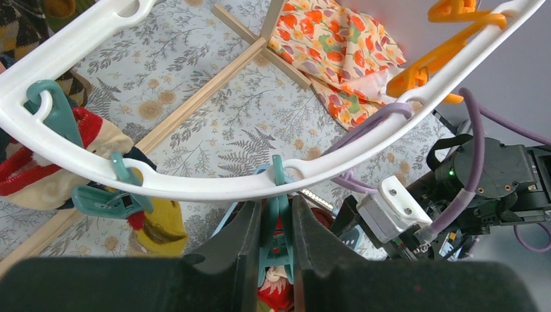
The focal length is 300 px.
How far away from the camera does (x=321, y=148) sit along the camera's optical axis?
0.634 meters

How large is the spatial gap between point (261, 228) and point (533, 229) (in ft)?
2.926

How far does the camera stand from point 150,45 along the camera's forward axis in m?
0.607

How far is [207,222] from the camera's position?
0.520 m

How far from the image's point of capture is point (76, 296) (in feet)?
0.103

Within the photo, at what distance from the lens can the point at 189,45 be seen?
0.633m

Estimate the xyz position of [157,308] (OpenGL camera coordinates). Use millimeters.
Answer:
(-12, -15, -31)

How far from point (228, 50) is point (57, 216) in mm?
438

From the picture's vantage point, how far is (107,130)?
7.71 inches

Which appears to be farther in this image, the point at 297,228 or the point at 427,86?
the point at 427,86

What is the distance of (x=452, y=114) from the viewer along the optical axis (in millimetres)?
796

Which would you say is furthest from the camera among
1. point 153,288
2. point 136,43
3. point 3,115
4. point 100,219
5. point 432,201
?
point 136,43

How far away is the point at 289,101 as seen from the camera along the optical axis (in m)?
0.653

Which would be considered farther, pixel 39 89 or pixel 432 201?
pixel 432 201

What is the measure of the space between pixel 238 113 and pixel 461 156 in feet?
1.393

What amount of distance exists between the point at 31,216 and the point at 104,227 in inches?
3.98

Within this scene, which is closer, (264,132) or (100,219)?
(100,219)

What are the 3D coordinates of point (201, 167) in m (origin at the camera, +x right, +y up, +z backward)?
(-0.133, -0.022, -0.550)

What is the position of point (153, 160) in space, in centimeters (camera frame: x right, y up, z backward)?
(-21.2, -0.7, -53.2)

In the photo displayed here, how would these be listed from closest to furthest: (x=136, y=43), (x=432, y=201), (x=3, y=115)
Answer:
(x=3, y=115) < (x=432, y=201) < (x=136, y=43)

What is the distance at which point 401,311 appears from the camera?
0.030m

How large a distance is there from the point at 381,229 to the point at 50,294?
269mm

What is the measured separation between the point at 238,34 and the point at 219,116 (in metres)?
0.211
